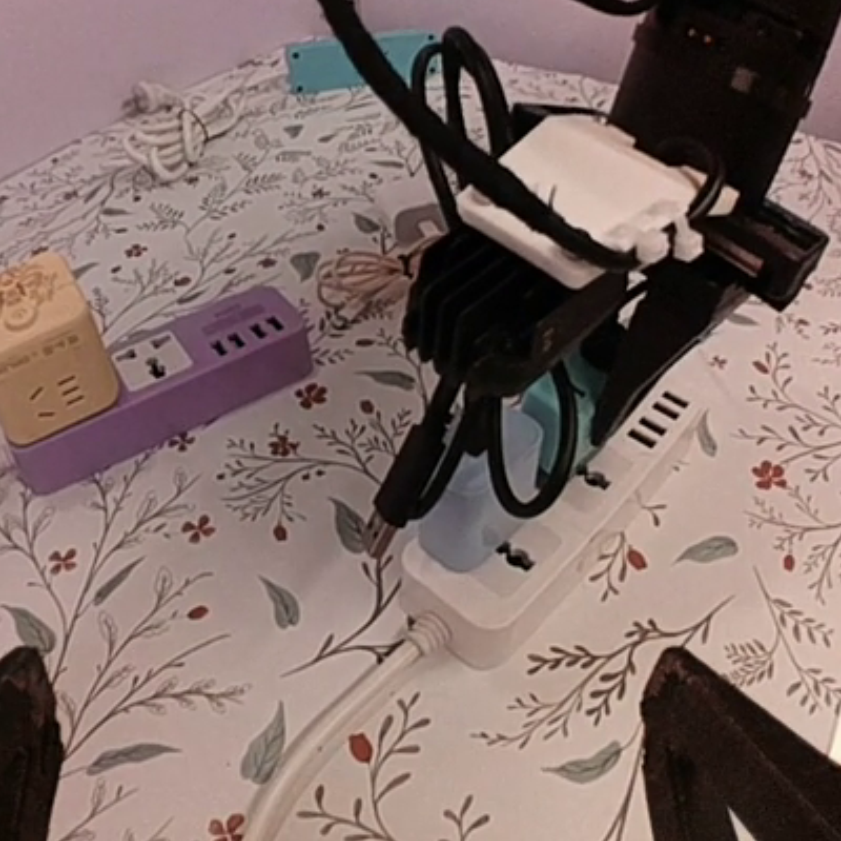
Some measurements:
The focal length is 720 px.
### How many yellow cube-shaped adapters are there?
There is one yellow cube-shaped adapter.

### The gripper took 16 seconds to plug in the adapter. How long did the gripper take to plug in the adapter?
16 seconds

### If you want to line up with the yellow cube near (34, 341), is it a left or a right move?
left

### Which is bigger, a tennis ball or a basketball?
A basketball is bigger than a tennis ball.

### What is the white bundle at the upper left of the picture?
A coiled white cable

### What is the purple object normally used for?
Powering several electrical devices

